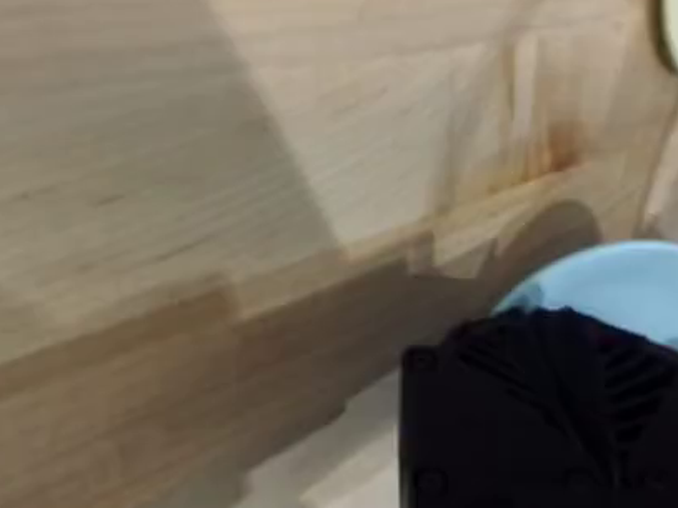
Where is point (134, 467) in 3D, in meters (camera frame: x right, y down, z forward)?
(-0.046, 0.048, 0.138)

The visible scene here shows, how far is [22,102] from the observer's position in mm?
100

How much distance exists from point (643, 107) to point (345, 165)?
15.4 centimetres

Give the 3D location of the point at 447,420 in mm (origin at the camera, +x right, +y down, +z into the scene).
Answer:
(26, 39, 140)

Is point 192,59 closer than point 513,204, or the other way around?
point 192,59

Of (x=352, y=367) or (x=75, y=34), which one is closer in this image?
(x=75, y=34)

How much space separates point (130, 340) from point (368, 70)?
3.09 inches

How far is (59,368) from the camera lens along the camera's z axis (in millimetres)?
119

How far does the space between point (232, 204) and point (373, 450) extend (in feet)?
0.352

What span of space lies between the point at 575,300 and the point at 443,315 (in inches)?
1.81

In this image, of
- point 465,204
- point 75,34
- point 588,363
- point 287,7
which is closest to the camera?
point 75,34

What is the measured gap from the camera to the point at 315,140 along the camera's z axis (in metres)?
0.138

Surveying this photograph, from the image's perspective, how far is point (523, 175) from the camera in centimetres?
19.7

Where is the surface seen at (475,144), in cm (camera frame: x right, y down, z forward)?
(4.0, -3.2, 17.5)

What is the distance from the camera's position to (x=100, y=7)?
10.2cm

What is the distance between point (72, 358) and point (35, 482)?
1.07 inches

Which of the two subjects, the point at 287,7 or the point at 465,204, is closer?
the point at 287,7

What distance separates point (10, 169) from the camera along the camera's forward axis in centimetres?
10.2

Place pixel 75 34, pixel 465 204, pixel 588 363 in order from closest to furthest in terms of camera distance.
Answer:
pixel 75 34, pixel 588 363, pixel 465 204

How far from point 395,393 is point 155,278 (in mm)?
97

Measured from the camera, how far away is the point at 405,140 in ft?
0.512

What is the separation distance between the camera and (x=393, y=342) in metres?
0.183

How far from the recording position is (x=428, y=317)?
7.52 inches
